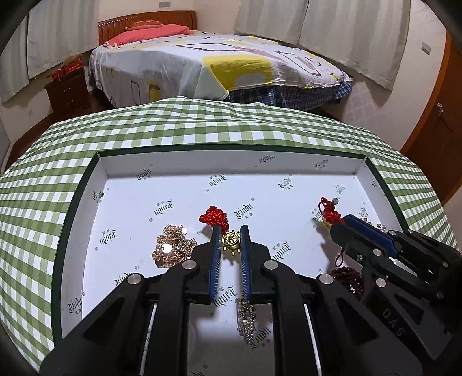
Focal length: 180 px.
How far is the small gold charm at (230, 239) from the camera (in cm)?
13.7
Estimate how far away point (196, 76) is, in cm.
31.2
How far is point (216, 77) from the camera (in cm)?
31.8
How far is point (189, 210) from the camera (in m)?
0.153
